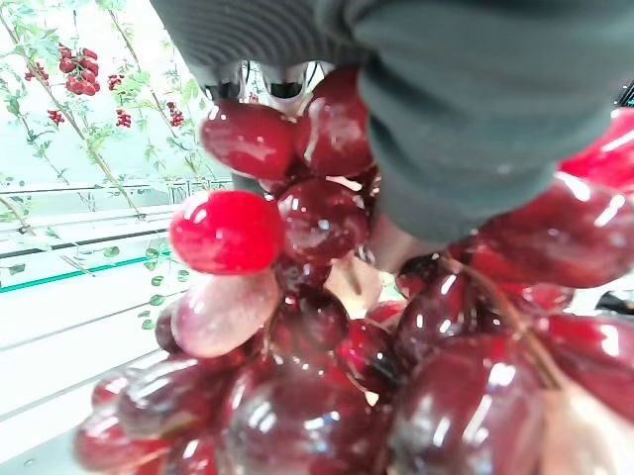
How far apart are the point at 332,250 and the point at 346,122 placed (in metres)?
0.031

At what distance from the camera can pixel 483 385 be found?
6.7 cm

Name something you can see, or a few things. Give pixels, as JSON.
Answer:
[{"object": "grapes", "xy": [327, 336]}]

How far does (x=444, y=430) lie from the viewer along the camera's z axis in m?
0.065

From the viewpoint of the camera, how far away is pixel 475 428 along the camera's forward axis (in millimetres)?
63

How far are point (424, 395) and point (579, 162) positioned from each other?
6.5cm

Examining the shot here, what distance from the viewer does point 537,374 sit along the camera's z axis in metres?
0.067

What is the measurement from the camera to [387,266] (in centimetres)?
8.6

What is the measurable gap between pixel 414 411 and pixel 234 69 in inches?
3.69

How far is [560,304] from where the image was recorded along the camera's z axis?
0.250 ft

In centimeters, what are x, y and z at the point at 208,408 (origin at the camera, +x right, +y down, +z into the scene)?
(-2.9, 3.9, 8.0)

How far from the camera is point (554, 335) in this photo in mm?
70

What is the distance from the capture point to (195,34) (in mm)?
66

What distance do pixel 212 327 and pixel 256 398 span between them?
0.021m

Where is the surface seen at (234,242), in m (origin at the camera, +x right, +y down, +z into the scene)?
(-0.021, -0.003, 0.074)
